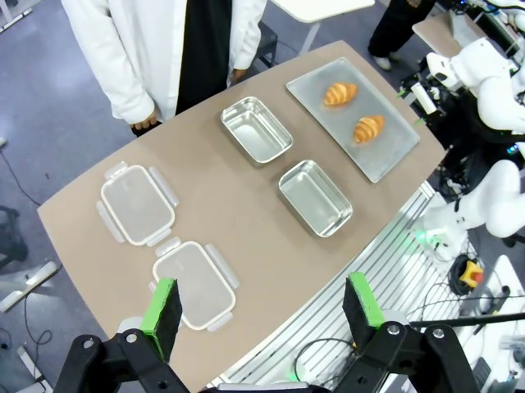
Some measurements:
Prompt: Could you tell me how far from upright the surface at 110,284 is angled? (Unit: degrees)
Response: approx. 90°

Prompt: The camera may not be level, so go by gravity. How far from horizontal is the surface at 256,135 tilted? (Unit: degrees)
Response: approx. 1°

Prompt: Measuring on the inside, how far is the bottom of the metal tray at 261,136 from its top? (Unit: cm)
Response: approx. 4.9 cm

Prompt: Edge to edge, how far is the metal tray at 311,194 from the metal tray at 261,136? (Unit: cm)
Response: approx. 5.3 cm

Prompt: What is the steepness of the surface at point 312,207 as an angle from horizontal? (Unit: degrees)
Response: approx. 1°

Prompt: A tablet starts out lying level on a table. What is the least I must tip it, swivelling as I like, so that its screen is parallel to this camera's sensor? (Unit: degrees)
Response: approx. 22°

